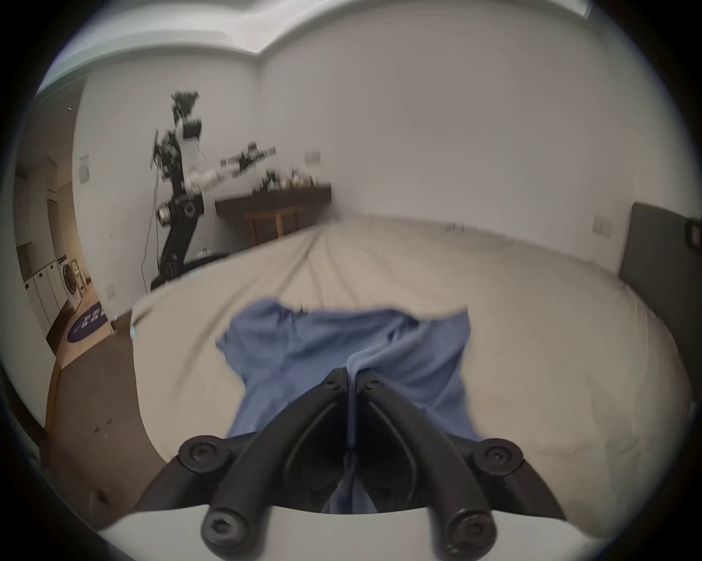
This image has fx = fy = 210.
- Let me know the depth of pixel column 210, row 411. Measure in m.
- 0.212 m
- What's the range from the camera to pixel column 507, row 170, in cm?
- 86.8 cm
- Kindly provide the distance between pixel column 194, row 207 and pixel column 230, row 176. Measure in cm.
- 30.3 cm
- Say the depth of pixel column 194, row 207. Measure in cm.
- 98.8 cm
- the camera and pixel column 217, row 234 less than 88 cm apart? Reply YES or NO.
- NO
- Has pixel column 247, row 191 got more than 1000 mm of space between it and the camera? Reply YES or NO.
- YES
